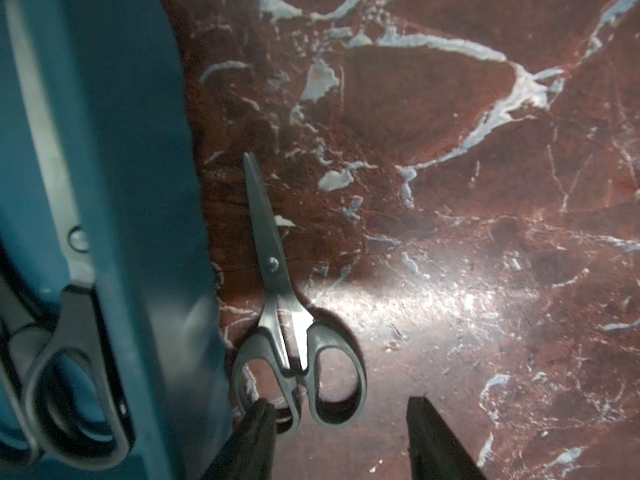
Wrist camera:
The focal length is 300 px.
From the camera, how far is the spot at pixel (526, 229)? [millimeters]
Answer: 114
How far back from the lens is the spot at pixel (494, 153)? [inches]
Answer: 4.2
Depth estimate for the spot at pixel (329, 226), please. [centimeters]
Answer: 11.8
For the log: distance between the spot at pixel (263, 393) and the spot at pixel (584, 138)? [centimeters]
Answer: 16.4
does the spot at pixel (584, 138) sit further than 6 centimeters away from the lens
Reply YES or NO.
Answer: YES
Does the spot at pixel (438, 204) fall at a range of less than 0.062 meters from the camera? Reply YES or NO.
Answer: NO
